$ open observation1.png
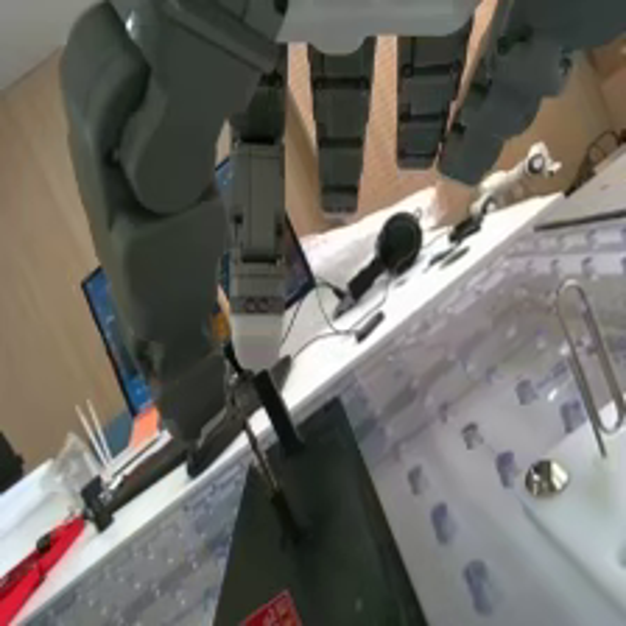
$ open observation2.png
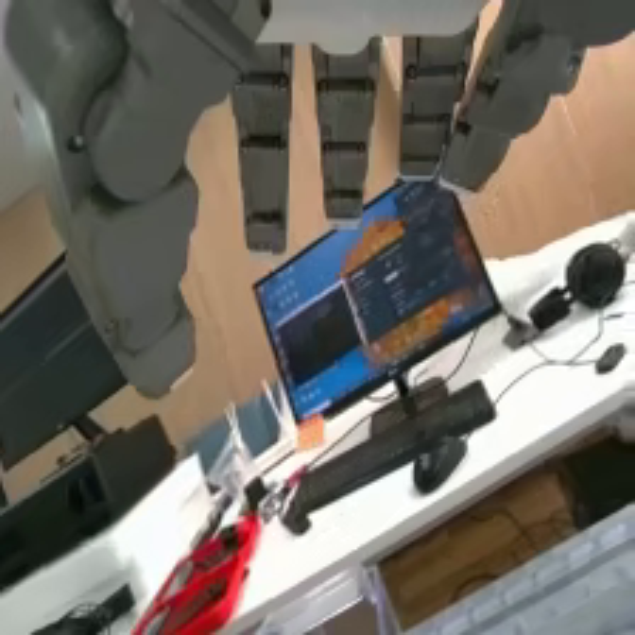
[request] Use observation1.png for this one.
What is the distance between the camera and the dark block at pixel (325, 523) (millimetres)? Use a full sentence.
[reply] Relative to the camera, the dark block at pixel (325, 523) sits at a depth of 145 millimeters.
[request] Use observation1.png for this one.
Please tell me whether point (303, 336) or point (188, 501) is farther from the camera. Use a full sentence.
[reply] Comparing point (188, 501) and point (303, 336), the more distant object is point (303, 336).
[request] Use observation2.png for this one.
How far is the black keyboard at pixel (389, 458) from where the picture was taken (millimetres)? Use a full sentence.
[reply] Looking through the camera, the black keyboard at pixel (389, 458) is about 740 millimeters away.
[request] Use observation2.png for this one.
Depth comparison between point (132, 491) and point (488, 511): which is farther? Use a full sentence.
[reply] Between point (132, 491) and point (488, 511), the one lying at greater depth is point (488, 511).
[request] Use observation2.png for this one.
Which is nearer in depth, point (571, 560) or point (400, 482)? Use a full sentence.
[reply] Out of point (571, 560) and point (400, 482), closest to the camera is point (571, 560).
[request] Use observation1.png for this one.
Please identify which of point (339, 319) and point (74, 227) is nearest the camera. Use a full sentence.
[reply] Comparing how far point (339, 319) and point (74, 227) are from the camera, the nearer is point (339, 319).
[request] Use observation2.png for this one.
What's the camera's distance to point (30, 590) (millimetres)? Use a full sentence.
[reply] Relative to the camera, point (30, 590) sits at a depth of 902 millimeters.
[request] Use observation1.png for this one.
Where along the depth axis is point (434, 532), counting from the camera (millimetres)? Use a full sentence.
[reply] The scene depth at point (434, 532) is 120 millimeters.
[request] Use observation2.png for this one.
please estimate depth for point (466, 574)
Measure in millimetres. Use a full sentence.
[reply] The scene depth at point (466, 574) is 1551 millimeters.
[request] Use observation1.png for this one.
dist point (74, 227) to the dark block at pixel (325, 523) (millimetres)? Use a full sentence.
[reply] Measured point to point, point (74, 227) and the dark block at pixel (325, 523) are 2987 millimeters apart.
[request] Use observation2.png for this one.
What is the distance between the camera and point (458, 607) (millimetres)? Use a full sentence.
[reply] The range from the camera to point (458, 607) is 291 millimeters.
